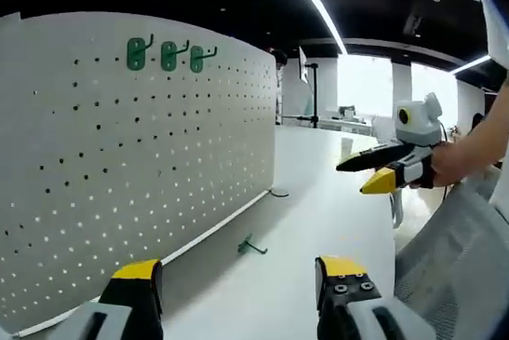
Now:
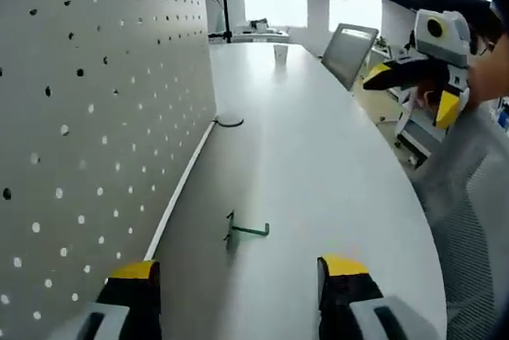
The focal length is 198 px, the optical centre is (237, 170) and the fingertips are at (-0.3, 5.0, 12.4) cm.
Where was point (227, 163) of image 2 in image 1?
[262, 216]
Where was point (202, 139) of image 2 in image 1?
[252, 200]
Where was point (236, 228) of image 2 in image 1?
[248, 244]
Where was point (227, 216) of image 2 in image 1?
[246, 236]
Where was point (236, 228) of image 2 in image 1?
[248, 244]
